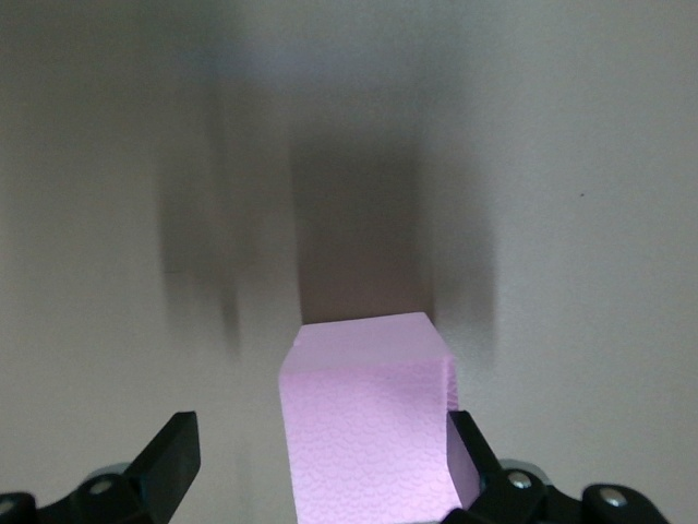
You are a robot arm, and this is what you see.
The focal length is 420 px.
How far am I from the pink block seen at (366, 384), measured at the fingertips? around 1.3 in
